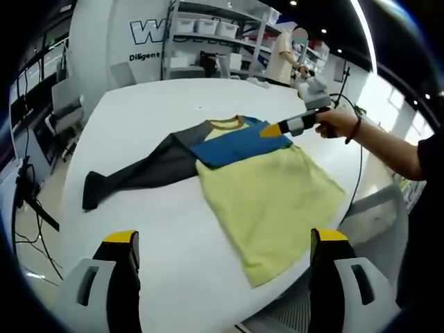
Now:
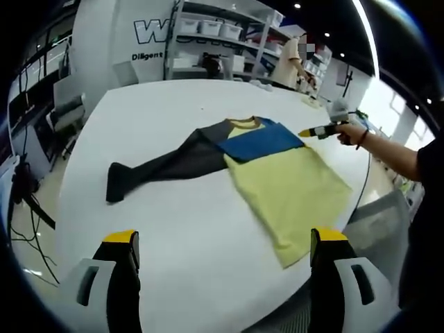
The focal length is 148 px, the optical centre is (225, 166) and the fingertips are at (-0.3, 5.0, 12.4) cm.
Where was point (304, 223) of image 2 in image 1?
[284, 235]
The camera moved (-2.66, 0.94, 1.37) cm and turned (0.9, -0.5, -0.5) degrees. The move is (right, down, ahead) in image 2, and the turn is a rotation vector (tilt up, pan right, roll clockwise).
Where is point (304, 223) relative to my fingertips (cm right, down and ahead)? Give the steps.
In image 1: (284, 235)
Lens distortion: too large to triangulate
Depth by eye ~ 24.3 cm
Right of the camera ~ 15.4 cm
Down from the camera ~ 11.2 cm
Offset = (right, down, depth) - fingertips = (15.4, 11.2, 24.3) - (-0.3, 5.0, 12.4) = (15.7, 6.2, 11.9) cm
Between the fingers? no
